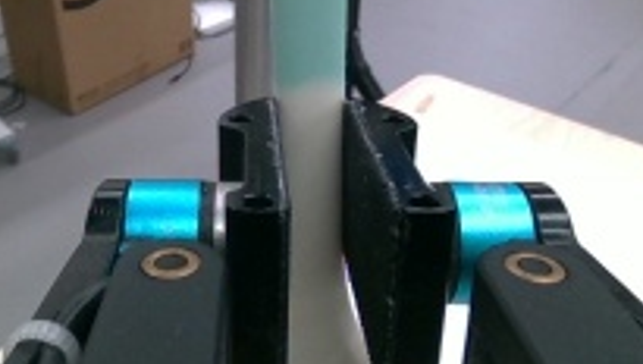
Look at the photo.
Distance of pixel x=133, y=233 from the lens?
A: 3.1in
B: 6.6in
A
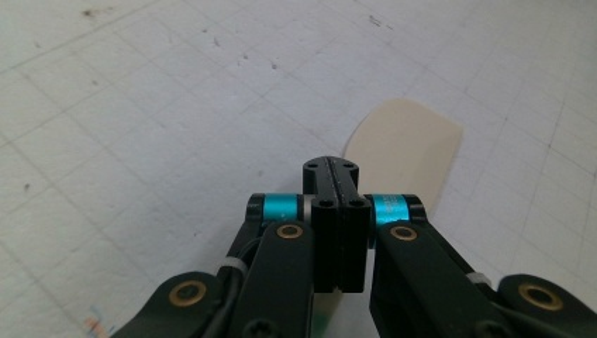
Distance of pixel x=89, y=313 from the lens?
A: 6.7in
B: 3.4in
B
